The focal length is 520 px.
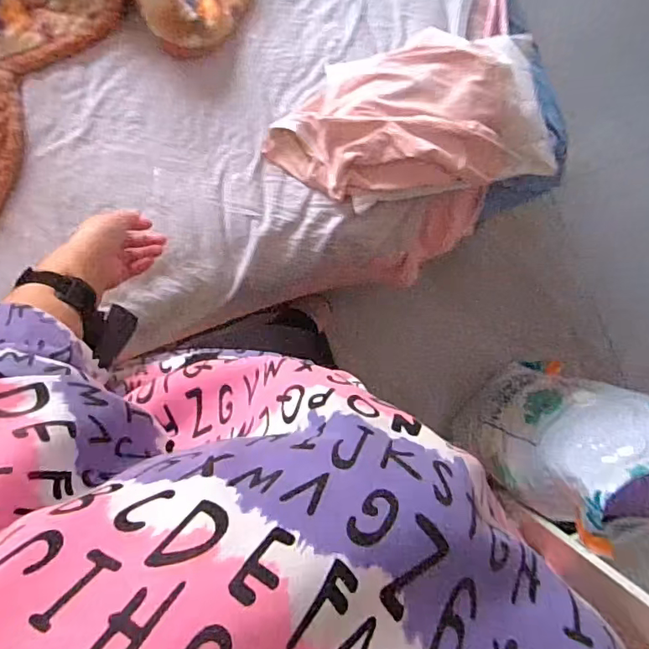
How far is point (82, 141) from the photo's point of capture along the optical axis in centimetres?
91.6

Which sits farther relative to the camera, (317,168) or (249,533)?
(317,168)

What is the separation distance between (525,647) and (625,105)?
1.971 meters

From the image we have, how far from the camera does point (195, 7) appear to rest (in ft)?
2.856

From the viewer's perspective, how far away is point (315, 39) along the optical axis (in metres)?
0.933

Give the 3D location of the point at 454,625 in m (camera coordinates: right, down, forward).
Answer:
(0.050, 0.118, 0.204)

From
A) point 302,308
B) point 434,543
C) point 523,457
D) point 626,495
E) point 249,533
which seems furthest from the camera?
point 302,308

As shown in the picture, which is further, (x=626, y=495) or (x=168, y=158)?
(x=626, y=495)

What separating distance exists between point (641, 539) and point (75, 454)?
43.30 inches

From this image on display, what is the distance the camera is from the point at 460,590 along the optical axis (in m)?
0.213

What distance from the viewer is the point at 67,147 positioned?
91.5cm

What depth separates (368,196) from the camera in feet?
2.988

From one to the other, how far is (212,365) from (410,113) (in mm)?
653

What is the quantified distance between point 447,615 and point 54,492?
0.580 ft

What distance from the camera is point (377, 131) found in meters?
0.864

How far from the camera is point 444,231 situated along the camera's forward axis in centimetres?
100.9

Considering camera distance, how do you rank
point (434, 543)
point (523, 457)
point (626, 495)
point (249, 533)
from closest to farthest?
point (249, 533) → point (434, 543) → point (626, 495) → point (523, 457)

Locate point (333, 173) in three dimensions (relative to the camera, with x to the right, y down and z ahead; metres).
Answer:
(0.013, -0.262, 0.897)

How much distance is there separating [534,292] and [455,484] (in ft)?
4.738

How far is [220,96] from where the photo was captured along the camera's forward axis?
913mm

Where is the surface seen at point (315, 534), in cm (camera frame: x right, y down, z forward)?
(-0.4, 7.7, 18.8)

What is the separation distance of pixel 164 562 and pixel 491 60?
2.968 feet

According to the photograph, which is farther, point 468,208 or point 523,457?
point 523,457
